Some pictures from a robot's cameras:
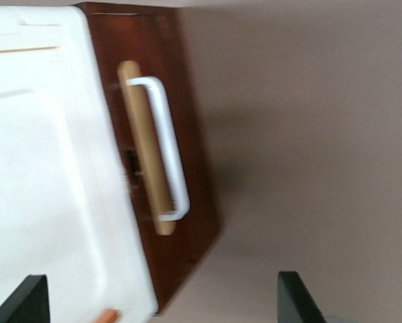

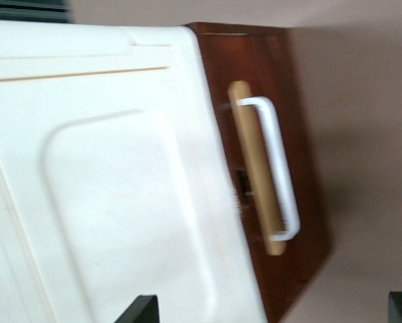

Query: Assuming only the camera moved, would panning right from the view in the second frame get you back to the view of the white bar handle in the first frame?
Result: yes
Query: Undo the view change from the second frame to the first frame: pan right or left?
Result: left
